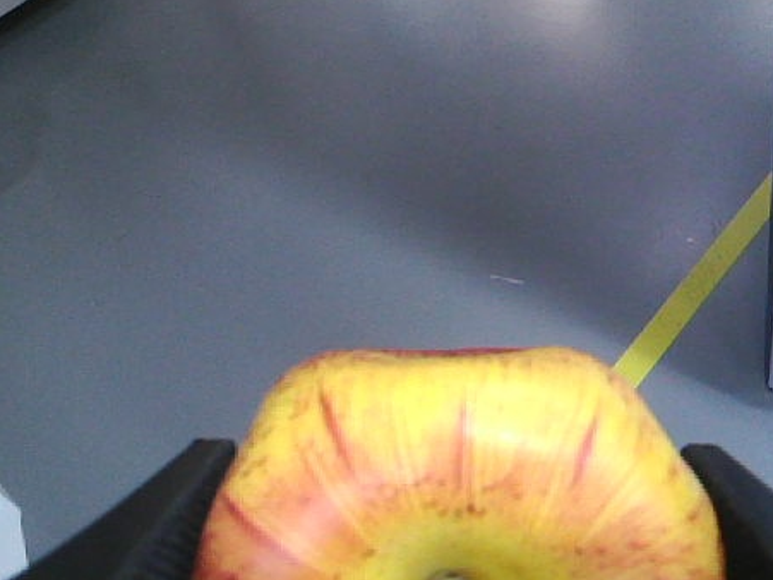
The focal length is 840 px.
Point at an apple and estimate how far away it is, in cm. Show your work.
Position in the image: (465, 541)
Endpoints: (203, 539), (719, 539)
Span in the image = 719 − 203 = 516 px
Physical span ≈ 5.8 cm
Depth = focal length × physical span / span in the image = 840 × 5.8 / 516 = 9.4 cm
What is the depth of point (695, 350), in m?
1.398
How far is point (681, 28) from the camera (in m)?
2.046
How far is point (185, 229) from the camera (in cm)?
196.5
